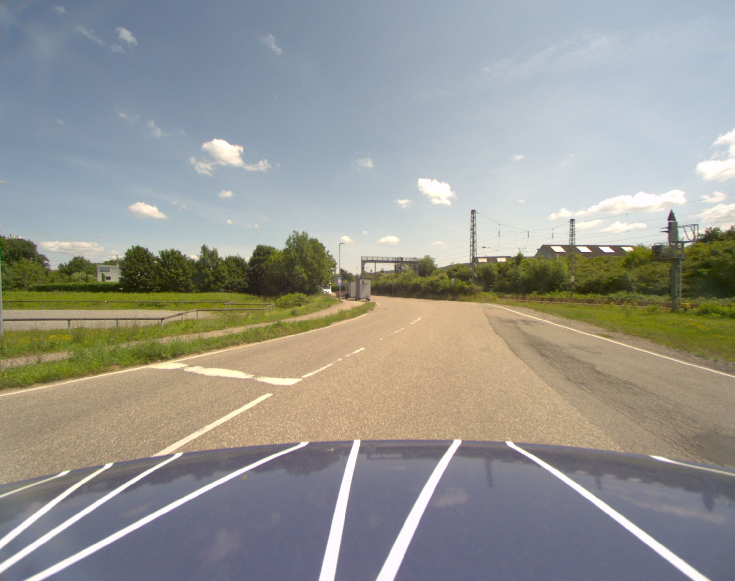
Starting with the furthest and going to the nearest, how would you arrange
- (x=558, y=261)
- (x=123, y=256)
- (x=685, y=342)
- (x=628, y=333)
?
1. (x=123, y=256)
2. (x=558, y=261)
3. (x=628, y=333)
4. (x=685, y=342)

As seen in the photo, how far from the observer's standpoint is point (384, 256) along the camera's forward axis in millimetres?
78775

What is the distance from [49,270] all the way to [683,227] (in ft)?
355

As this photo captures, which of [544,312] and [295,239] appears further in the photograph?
[295,239]

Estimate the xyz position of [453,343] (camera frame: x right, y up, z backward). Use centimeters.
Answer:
(267, -165, -934)

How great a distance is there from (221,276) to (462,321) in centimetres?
5360

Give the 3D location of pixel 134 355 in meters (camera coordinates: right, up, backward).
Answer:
(-5.17, -1.44, -6.37)

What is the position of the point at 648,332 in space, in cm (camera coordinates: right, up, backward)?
(1008, -151, -1105)

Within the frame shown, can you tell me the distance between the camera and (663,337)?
10.3 metres

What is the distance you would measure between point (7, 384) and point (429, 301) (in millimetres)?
31356

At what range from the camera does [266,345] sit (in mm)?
9585

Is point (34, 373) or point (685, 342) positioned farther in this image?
point (685, 342)

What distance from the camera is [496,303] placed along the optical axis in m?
27.2

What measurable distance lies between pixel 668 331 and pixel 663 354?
5.44 m

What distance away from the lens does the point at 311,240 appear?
43914 millimetres

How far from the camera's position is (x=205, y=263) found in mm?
56946

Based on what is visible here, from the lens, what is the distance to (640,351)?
8361mm

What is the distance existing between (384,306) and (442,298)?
11.7 m

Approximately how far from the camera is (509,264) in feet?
198

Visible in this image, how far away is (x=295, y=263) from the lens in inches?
1778

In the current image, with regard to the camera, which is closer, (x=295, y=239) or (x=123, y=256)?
(x=295, y=239)

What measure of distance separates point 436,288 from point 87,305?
1658 inches

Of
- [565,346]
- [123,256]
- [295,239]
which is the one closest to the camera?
[565,346]
